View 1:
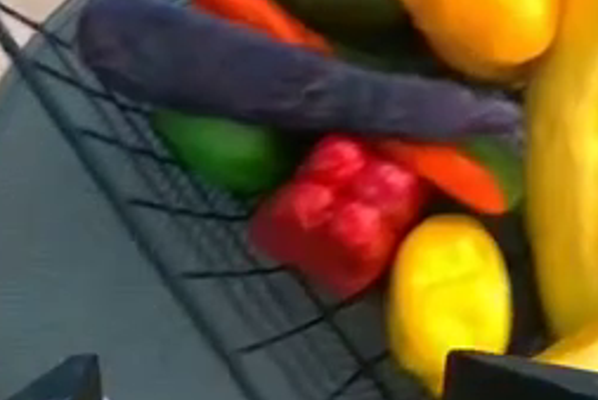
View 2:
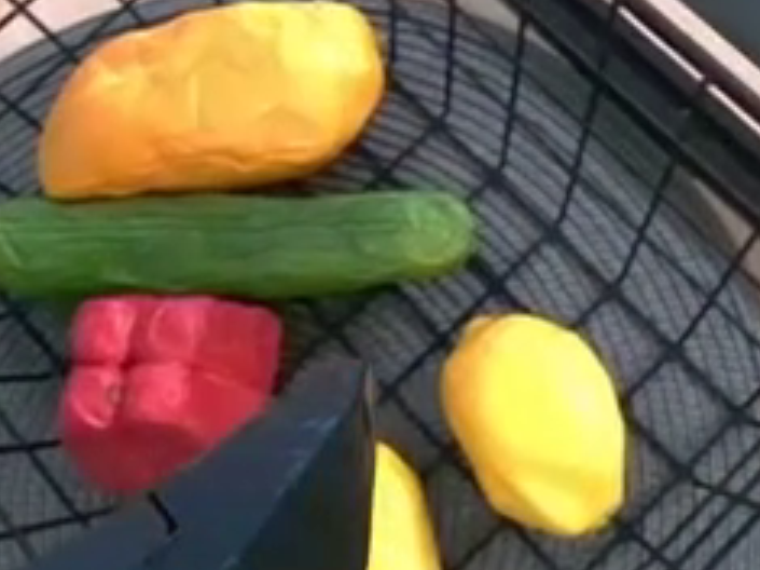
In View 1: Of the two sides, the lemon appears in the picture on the right.
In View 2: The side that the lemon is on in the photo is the right.
